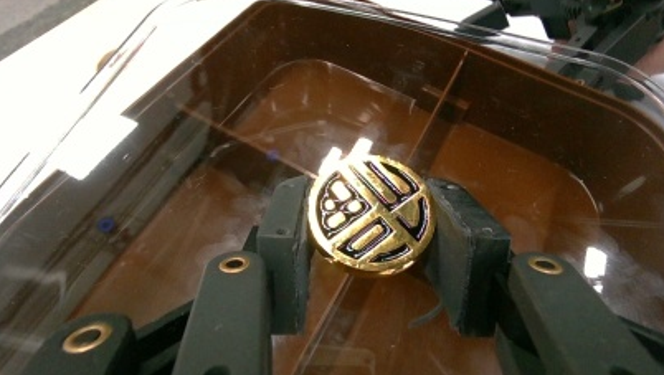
Q1. Does the camera see the surface at (570, 144) from a shorter distance than the surface at (337, 288)? Write 1 for yes and 0 for no.
A1. 0

Q2. Which one is more in the foreground, the surface at (334, 283) or the surface at (397, 50)? Reply in plain English.
A2. The surface at (334, 283), by the look of it.

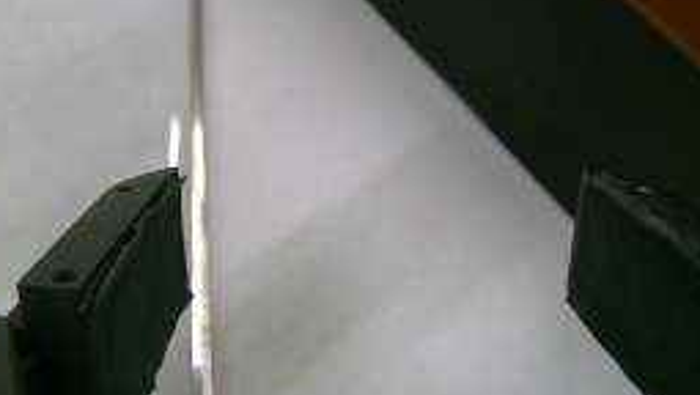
Q3. Does the camera see the surface at (374, 385) from a shorter distance than the surface at (289, 105)? Write 1 for yes and 0 for no.
A3. 1

Q4. Which one is more in the foreground, the surface at (646, 144) or the surface at (113, 61)? Reply in plain English.
A4. The surface at (646, 144), by the look of it.

